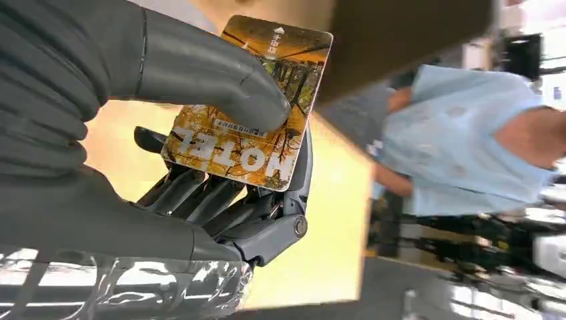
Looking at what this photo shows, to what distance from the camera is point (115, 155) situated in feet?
0.76

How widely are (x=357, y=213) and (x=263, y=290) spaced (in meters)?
0.27

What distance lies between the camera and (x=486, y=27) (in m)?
0.24

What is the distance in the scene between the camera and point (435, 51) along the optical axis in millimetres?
285

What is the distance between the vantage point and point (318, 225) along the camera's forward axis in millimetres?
458

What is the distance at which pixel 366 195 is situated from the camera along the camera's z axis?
0.59m

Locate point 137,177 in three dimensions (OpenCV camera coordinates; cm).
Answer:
(-12.3, 1.3, 24.4)

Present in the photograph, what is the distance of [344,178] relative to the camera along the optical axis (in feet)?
1.71

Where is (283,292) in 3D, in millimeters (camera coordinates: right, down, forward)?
(0, 179, 396)

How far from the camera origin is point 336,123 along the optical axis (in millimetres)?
484

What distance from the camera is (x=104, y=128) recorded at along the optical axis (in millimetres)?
225

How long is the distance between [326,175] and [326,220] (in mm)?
73

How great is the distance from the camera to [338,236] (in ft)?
1.66

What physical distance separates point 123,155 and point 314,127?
0.28 meters

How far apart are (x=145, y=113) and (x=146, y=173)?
0.170 ft

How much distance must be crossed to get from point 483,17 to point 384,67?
0.359 feet

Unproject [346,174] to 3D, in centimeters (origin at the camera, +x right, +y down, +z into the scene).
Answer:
(11.4, 2.2, 52.5)
